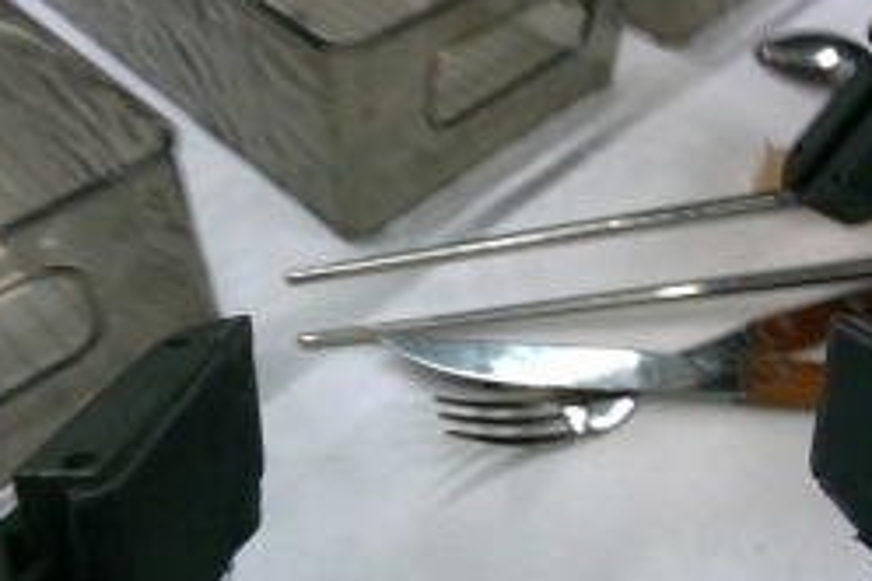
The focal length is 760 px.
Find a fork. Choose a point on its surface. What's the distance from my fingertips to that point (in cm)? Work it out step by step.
Where the fingertips would meet: at (543, 355), depth: about 11.4 cm
Fork: at (527, 418), depth: about 21.8 cm
Forward = object depth - fingertip depth = 21.8 - 11.4 = 10.4 cm
Right of the fingertips: about 0.4 cm
Down from the fingertips: about 2.5 cm
Distance = sqrt(forward^2 + right^2 + down^2) = sqrt(10.4^2 + 0.4^2 + 2.5^2) = 10.7 cm
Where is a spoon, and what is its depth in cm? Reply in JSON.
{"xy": [817, 57], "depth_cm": 34.0}
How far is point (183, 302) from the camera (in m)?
0.209
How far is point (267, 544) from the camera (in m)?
0.194
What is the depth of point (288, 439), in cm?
21.4
